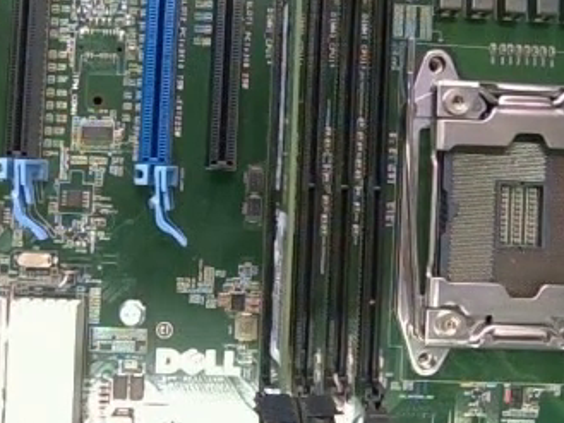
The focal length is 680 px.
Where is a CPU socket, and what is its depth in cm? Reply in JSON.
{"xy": [523, 250], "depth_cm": 21.5}
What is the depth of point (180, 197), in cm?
21.3
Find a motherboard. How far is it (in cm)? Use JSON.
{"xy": [297, 71], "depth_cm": 21.4}
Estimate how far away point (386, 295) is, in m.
0.214
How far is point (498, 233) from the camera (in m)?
0.215
